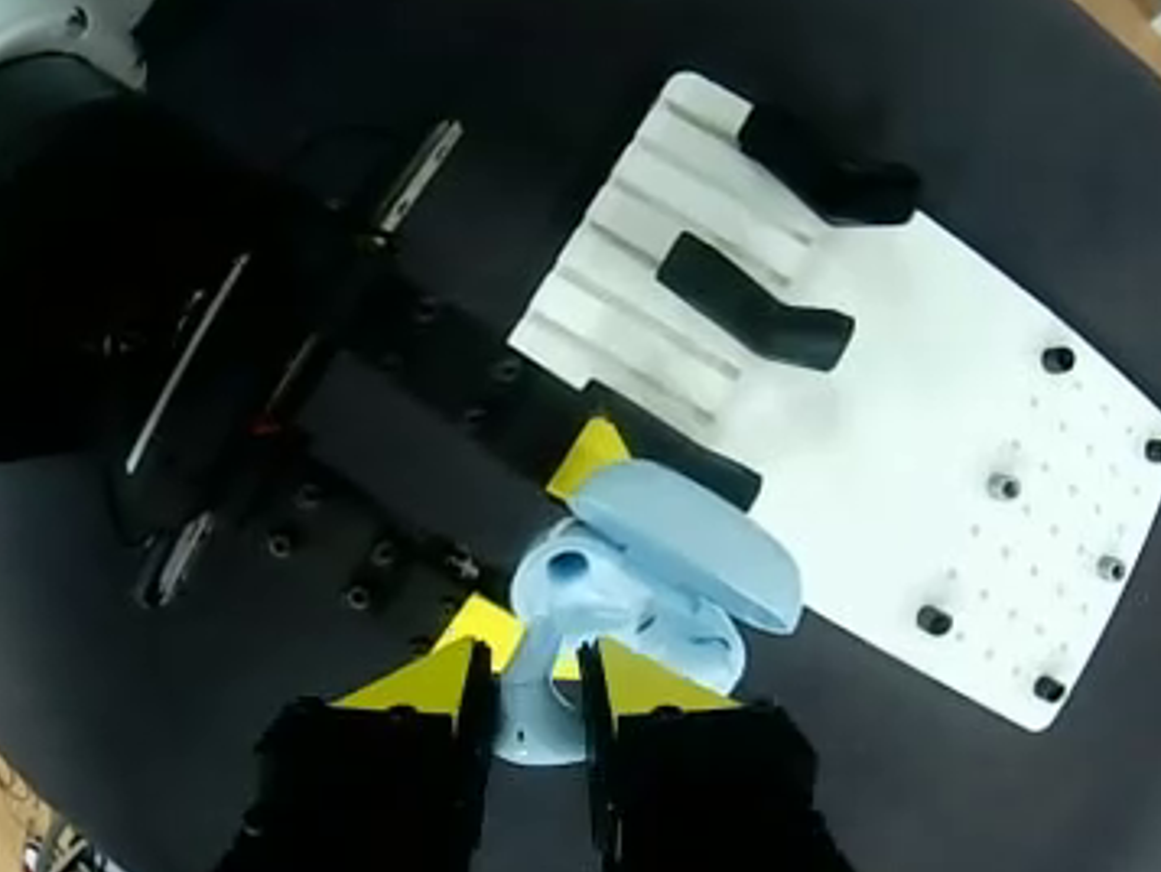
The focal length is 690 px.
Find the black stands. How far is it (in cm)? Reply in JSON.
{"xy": [752, 307], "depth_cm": 22.7}
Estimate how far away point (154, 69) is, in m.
0.27
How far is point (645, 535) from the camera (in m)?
0.12
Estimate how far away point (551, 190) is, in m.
0.26
